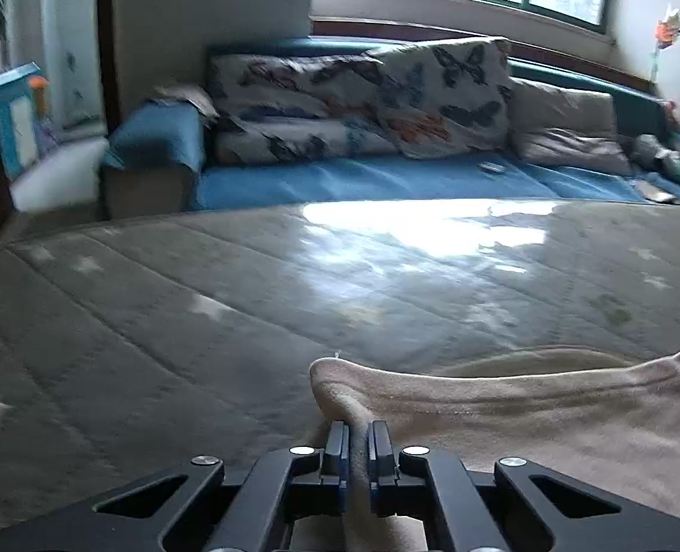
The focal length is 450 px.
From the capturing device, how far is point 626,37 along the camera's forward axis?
216.8cm

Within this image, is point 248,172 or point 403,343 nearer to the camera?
point 403,343

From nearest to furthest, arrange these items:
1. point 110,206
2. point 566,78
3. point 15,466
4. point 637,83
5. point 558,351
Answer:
point 15,466 < point 558,351 < point 110,206 < point 566,78 < point 637,83

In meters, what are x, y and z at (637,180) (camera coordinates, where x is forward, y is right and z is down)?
(1.565, 1.242, -0.440)

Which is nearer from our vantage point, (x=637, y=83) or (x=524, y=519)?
(x=524, y=519)

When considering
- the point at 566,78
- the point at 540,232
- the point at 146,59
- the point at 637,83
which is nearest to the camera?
the point at 540,232

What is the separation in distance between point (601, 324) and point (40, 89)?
363.7 centimetres

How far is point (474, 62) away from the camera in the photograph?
5.036 ft

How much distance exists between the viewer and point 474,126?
62.94 inches

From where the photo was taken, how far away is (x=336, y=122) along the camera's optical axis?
1.456 m

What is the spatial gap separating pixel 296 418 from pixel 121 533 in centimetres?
12.4

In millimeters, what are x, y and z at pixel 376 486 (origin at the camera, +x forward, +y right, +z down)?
(102, 9, 52)

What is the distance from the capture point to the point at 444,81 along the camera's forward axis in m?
1.535

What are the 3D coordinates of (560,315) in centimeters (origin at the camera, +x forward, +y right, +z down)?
(24.9, 13.4, 2.1)

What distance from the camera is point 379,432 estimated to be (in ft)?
0.413

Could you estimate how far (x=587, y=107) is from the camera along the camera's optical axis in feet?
5.451

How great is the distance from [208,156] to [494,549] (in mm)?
1438

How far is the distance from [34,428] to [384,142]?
1.441 metres

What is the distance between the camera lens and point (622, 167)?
160.2 cm

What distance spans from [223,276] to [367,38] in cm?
185.4

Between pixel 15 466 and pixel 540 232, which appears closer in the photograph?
pixel 15 466

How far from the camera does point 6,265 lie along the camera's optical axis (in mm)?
275

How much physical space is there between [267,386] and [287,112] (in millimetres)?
1394
